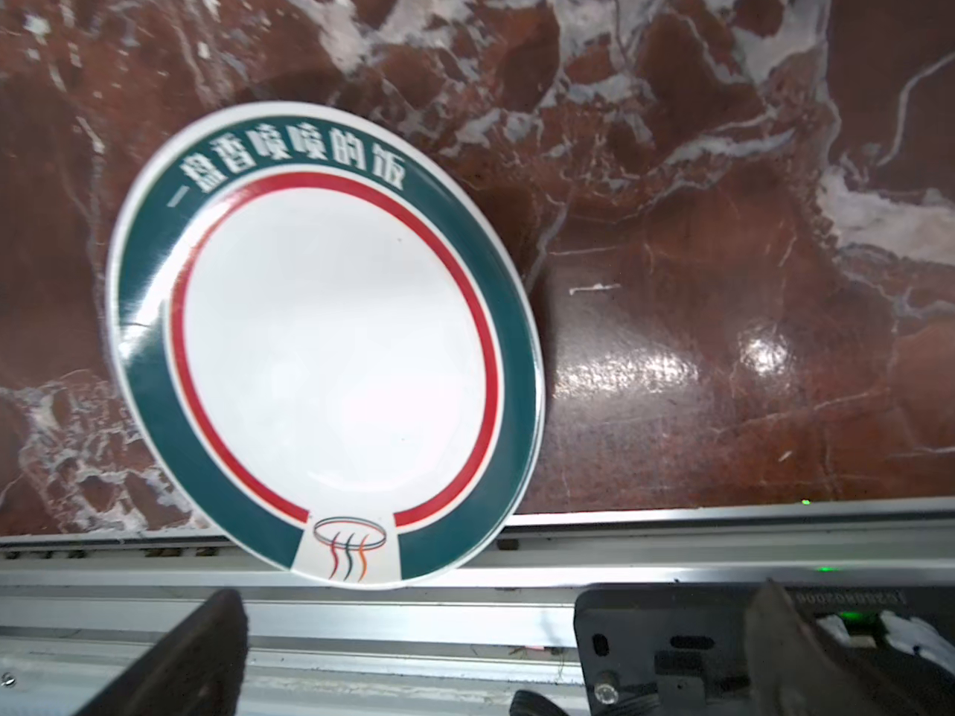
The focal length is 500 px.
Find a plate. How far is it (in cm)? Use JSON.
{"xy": [324, 341], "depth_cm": 20.8}
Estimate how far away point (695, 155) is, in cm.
15.7
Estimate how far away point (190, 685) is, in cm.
7.8
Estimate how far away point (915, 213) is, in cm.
14.7
